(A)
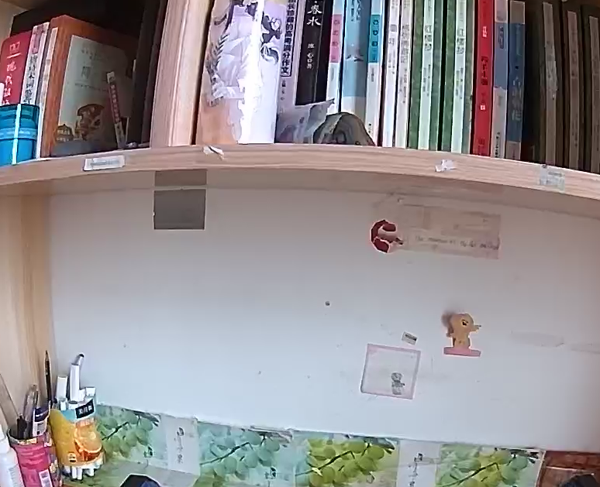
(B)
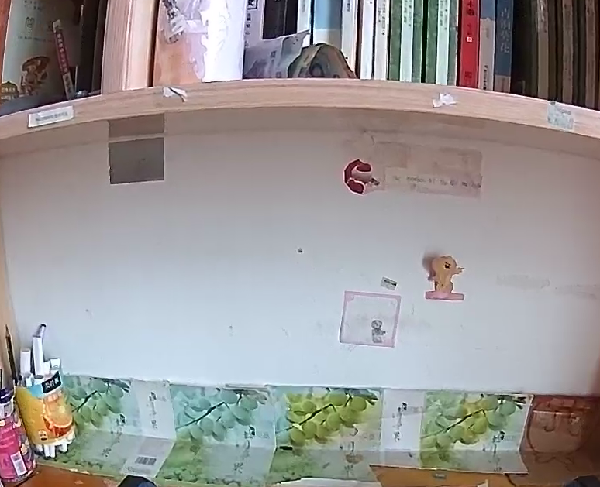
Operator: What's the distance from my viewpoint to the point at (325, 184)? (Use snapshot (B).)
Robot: ~572 mm
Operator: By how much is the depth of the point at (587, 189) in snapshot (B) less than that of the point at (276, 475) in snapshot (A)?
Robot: 119 mm
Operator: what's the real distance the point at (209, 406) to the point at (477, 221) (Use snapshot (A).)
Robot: ~456 mm
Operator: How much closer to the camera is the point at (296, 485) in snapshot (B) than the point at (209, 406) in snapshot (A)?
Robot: 111 mm
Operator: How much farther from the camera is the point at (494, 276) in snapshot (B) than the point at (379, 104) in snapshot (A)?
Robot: 123 mm
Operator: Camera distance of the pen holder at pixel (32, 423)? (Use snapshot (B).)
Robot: ~571 mm
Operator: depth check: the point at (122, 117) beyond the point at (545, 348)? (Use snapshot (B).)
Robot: No
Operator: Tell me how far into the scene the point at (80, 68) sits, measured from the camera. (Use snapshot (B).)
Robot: ~424 mm
